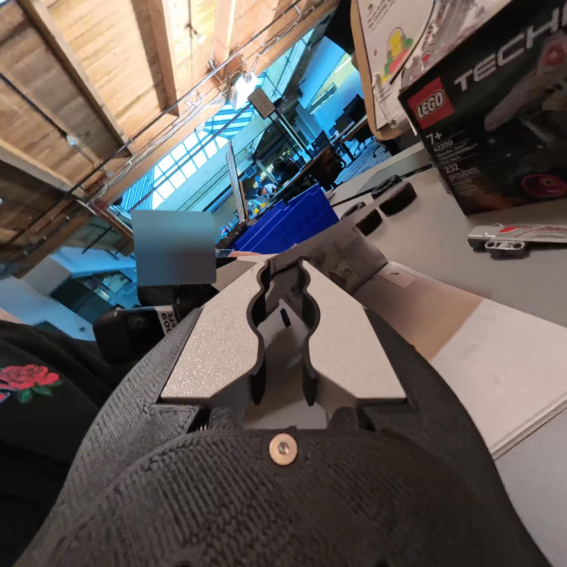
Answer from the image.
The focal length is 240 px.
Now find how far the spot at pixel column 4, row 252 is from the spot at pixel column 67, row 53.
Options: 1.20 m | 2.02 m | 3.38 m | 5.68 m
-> 3.38 m
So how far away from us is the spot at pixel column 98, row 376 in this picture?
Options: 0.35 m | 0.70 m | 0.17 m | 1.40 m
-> 0.35 m
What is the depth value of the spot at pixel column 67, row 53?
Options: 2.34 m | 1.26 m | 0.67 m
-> 2.34 m
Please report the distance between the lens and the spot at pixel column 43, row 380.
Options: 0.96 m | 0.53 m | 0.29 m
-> 0.29 m
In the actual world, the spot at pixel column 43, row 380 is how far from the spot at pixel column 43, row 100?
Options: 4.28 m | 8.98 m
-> 4.28 m
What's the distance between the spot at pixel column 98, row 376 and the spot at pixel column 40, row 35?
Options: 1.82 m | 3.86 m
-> 3.86 m
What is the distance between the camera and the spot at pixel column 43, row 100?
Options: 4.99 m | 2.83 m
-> 2.83 m
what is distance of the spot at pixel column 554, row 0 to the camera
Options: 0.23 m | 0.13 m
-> 0.13 m
